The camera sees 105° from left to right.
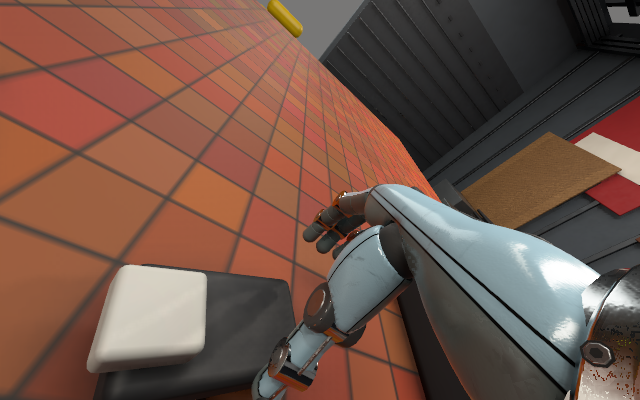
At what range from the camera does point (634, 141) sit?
2992 millimetres

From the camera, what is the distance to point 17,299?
14.2cm

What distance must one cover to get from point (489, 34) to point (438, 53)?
2.708ft

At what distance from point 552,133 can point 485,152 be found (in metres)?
0.999

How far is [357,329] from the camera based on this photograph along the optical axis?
11.2cm

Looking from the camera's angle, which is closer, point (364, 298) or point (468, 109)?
point (364, 298)

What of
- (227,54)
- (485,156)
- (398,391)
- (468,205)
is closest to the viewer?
(398,391)

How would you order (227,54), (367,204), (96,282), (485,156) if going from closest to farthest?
(367,204)
(96,282)
(227,54)
(485,156)

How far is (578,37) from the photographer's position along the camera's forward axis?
4.170 m

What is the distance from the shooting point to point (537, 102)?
171.31 inches

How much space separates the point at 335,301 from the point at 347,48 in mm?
4855

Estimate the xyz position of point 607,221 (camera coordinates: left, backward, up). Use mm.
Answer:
(-3314, -2854, -248)

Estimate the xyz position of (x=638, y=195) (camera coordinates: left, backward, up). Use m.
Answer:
(-3.502, -2.723, 0.049)

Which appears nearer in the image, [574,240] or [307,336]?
[307,336]

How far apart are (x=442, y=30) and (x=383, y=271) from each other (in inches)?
206.35

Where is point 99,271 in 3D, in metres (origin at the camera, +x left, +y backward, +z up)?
(0.156, -0.176, -0.051)

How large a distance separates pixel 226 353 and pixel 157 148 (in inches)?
9.22

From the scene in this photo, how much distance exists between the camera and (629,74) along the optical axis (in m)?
3.466

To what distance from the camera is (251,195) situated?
343 mm

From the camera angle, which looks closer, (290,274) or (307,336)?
(307,336)

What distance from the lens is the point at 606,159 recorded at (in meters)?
3.104

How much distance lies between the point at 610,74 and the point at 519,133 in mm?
1244

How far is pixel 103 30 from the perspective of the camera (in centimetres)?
35.2
